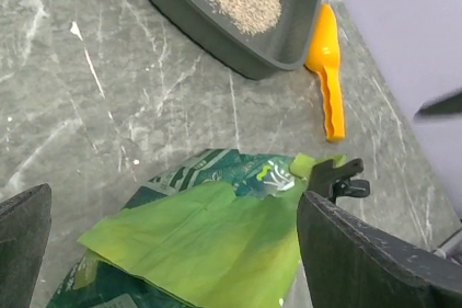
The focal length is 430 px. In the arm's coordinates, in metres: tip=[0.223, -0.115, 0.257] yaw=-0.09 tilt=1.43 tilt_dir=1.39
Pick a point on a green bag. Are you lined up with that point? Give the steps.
Green bag: at (185, 275)
Where the gripper would land, going straight down: (16, 303)
Error right in the picture ≈ 0.049 m
Error up in the picture ≈ -0.006 m, ignoring height (the point only appears above the landing spot because of the viewpoint)
Picture right, in the arm's axes = (cos(yaw), sin(yaw)) = (cos(-0.09), sin(-0.09)) = (0.996, -0.090)
Picture up, in the arm's axes = (-sin(yaw), cos(yaw)) = (0.090, 0.996)
Move = error right · picture right + error up · picture up = 0.049 · (0.996, -0.090) + (-0.006) · (0.090, 0.996) = (0.048, -0.010) m
Target = tip + move = (0.223, -0.115) + (0.048, -0.010) = (0.271, -0.125) m
Length of the move = √(0.048² + (-0.010)²) = 0.049 m
Lined up (within 0.02 m)? 0.049 ≥ 0.02, so no
